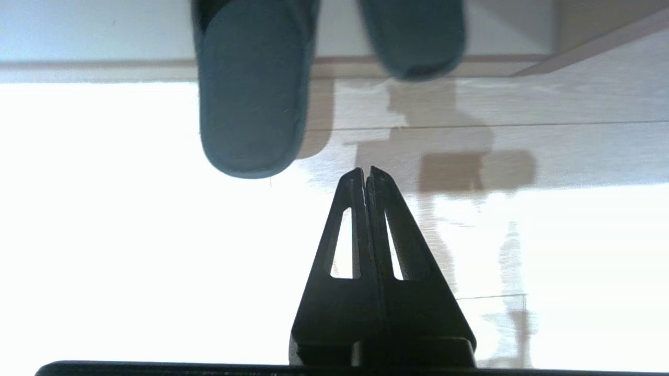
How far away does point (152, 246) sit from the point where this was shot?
I'd say 14.5 inches.
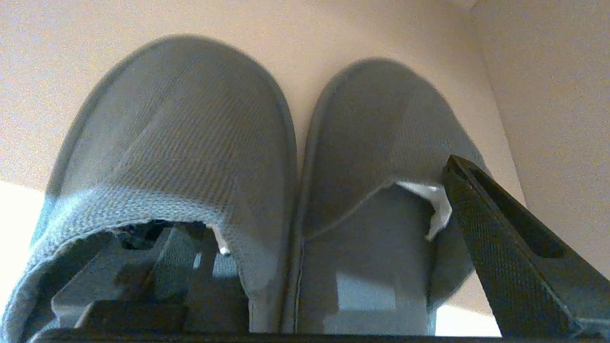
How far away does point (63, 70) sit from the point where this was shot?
I'd say 6.8 inches.
